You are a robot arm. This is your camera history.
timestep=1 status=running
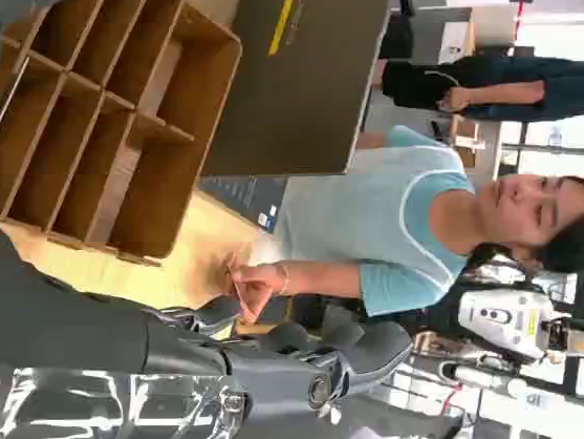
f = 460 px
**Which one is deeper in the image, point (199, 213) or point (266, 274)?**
Point (266, 274).

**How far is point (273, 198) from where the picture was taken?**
73.9 cm.

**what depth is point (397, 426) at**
329.6 cm.

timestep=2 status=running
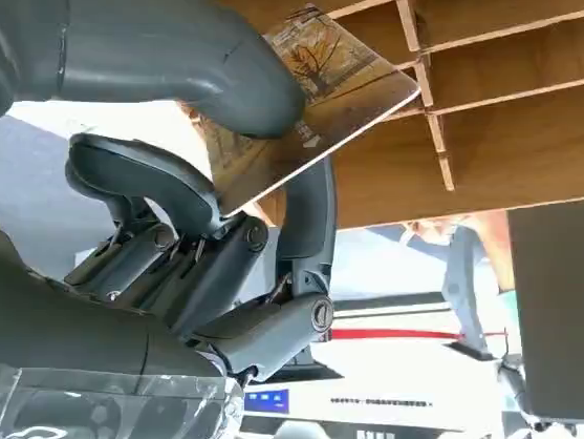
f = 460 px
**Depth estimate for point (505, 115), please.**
22.0 cm.

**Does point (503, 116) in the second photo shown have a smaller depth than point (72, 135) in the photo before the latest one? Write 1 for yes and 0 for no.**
1

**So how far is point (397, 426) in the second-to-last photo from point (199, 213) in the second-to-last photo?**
322.4 cm.

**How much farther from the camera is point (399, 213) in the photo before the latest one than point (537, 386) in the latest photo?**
72.7 cm.

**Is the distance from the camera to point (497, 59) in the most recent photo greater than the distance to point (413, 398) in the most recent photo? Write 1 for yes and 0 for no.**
0

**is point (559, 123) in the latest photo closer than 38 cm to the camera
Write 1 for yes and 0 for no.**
1

